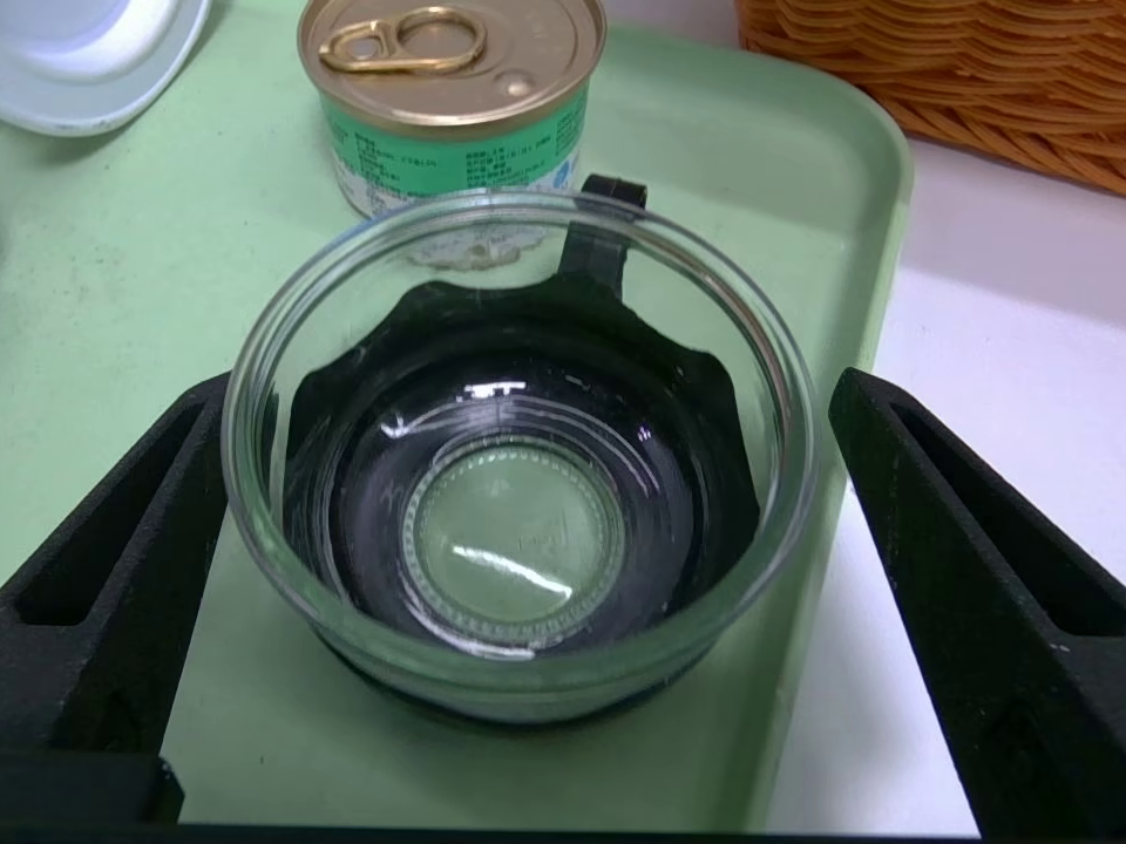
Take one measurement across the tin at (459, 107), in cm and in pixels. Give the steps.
Physical size ≈ 5.5 cm
Endpoints: (323, 107), (585, 107)
Size in the image = 585 − 323 = 262 px
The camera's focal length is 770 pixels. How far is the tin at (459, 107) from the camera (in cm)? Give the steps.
Distance = focal length × physical size ÷ size in the image = 770 × 5.5 ÷ 262 = 16.2 cm
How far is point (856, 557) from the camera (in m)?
0.154
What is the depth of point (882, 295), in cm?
16.5
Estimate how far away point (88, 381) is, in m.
0.174
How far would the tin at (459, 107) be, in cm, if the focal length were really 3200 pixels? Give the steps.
Distance = focal length × physical size ÷ size in the image = 3200 × 5.5 ÷ 262 = 67.2 cm
